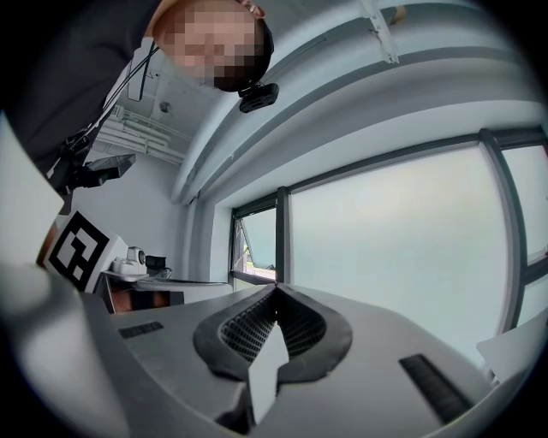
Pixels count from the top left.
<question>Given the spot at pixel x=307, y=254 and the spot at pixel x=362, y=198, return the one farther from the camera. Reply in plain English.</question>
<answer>Farther: the spot at pixel x=307, y=254</answer>
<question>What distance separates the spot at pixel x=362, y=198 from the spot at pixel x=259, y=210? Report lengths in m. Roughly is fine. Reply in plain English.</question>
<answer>My estimate is 1.0 meters.</answer>
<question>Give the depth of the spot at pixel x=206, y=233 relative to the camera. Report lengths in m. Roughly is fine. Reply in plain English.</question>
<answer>Maybe 1.6 meters.</answer>
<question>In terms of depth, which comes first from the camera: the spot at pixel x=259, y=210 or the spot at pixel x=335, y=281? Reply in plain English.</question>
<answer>The spot at pixel x=335, y=281 is closest.</answer>
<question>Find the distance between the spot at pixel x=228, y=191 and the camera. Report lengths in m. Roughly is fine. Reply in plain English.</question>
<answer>Maybe 1.3 meters.</answer>
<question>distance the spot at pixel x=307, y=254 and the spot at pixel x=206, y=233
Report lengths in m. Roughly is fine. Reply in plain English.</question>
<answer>About 1.4 meters, straight-line.</answer>
